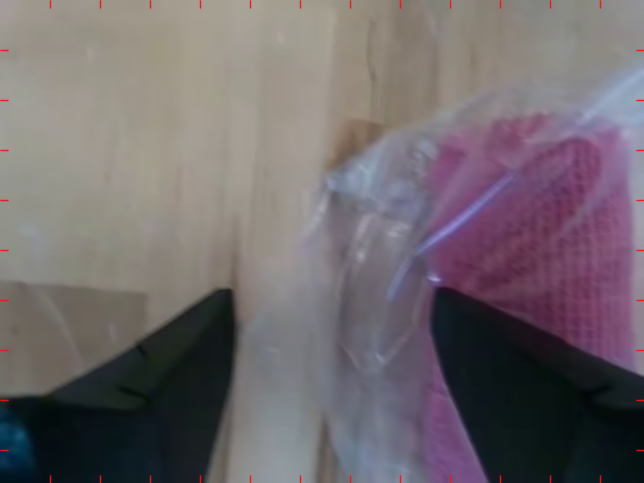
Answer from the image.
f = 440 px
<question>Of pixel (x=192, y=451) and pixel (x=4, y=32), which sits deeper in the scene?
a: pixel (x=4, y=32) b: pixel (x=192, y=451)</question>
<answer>a</answer>
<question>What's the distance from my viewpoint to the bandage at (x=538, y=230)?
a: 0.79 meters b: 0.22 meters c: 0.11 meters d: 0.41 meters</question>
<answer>c</answer>
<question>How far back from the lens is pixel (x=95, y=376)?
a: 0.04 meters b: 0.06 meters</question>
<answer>b</answer>
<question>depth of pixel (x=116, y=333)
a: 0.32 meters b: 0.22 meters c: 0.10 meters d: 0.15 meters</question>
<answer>c</answer>
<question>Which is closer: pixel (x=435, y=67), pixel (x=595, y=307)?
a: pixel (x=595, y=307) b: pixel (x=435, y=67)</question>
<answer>a</answer>
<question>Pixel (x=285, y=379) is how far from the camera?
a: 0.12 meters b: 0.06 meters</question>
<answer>a</answer>
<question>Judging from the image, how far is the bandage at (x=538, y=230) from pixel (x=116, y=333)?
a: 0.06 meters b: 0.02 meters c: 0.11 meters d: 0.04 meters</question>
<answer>c</answer>
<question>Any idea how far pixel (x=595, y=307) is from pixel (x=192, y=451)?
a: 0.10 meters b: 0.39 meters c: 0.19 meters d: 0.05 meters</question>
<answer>a</answer>
